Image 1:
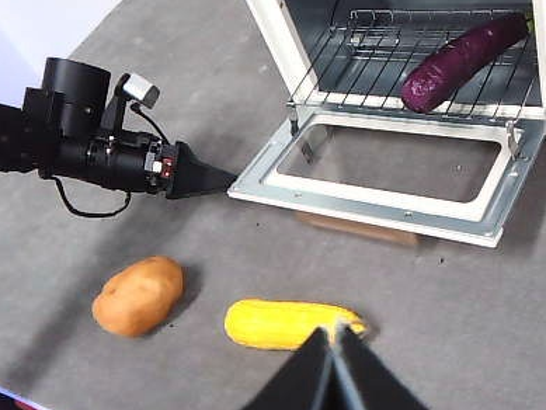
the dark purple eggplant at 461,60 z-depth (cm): 56.4
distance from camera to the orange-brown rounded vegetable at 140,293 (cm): 62.4
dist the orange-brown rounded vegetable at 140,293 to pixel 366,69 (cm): 36.8
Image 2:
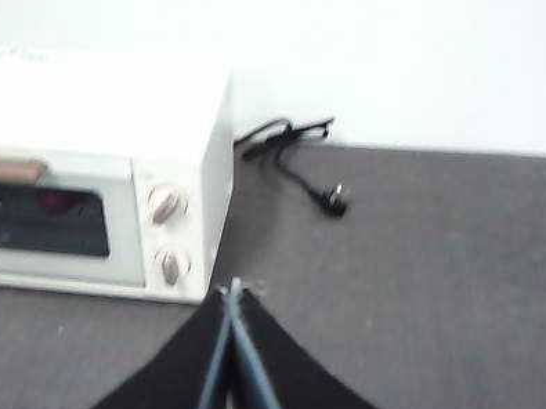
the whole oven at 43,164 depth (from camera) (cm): 55.4
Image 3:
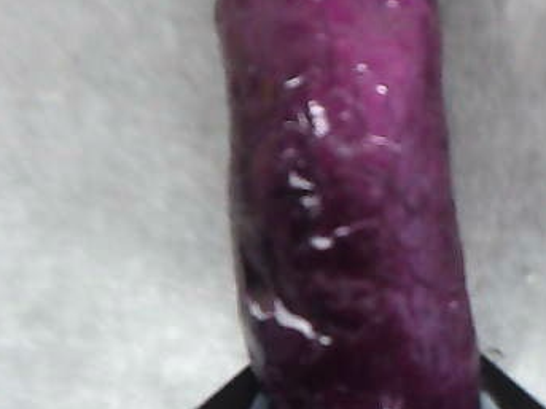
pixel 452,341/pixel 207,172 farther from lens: pixel 207,172
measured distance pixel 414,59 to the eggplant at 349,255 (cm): 2.8
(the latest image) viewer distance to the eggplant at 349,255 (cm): 9.7
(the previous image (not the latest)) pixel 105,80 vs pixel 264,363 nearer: pixel 264,363
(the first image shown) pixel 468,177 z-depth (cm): 62.3
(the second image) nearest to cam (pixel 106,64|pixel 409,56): pixel 106,64
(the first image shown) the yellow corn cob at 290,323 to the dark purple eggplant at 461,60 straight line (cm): 28.2
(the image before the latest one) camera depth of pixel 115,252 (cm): 61.8
